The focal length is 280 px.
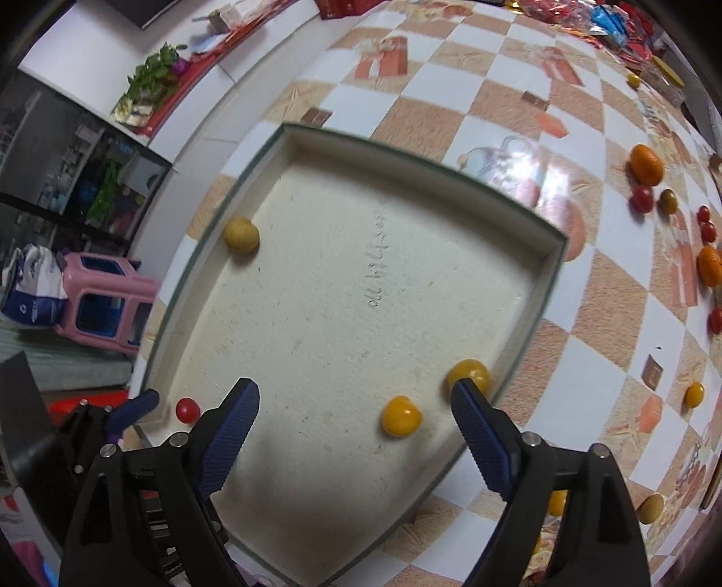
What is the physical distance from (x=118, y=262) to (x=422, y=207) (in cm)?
136.6

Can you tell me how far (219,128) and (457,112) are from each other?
1.39 metres

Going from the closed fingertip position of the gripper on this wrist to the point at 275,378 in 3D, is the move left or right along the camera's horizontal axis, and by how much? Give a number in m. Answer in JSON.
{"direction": "left", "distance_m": 0.054}

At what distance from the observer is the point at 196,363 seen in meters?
0.20

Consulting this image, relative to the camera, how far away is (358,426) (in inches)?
6.29

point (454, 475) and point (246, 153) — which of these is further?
point (246, 153)

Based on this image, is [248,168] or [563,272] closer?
[563,272]

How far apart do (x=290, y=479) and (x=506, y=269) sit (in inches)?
7.87

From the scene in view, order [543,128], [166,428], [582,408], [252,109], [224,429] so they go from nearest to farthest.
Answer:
1. [224,429]
2. [582,408]
3. [543,128]
4. [166,428]
5. [252,109]

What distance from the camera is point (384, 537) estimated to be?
11.7 centimetres

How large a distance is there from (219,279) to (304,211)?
8.7cm

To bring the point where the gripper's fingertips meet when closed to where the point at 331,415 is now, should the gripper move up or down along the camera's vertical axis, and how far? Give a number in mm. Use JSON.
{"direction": "down", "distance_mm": 30}

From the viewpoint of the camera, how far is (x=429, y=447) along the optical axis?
14.8cm

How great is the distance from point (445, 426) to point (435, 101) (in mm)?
249

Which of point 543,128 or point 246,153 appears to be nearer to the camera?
point 543,128

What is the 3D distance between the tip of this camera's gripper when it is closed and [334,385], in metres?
0.04

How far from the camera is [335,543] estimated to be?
0.498 feet

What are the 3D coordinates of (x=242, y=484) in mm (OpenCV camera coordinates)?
(-88, 140, 175)

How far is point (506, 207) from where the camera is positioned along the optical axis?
130 millimetres

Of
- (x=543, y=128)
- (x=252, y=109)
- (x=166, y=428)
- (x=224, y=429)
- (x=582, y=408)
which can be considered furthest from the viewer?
(x=252, y=109)

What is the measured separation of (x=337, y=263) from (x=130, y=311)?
1170 mm

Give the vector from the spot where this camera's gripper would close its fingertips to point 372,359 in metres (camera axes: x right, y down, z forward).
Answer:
(0.010, -0.006, 0.034)

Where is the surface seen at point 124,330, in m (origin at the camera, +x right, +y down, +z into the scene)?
(-0.987, 0.095, 0.889)

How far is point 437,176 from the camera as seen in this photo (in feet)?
0.48

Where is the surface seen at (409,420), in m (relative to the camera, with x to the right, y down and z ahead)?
(0.030, 0.060, 0.139)

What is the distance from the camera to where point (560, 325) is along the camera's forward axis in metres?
0.14

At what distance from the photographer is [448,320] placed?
155mm
